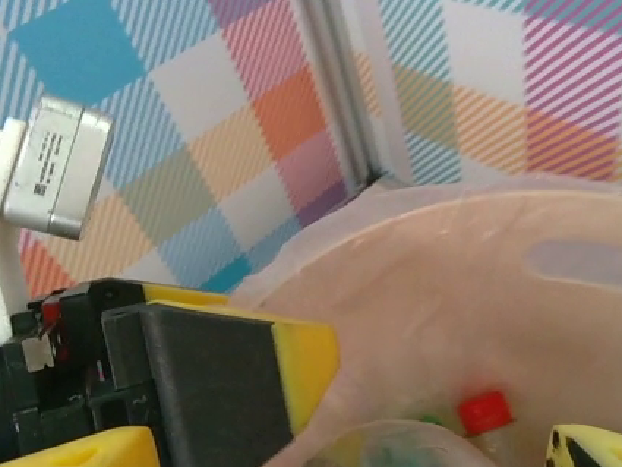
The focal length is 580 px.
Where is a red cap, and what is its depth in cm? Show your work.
Position in the image: (483, 413)
Endpoints: (461, 420), (509, 405)
Size in the image = sqrt((509 - 461)^2 + (420 - 405)^2) = 50 px
Physical size: about 2.9 cm
Depth = focal length * physical size / size in the image = 580 * 2.9 / 50 = 33.6 cm
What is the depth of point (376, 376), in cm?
31.3
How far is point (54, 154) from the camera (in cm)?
17.2
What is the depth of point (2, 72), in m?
0.473
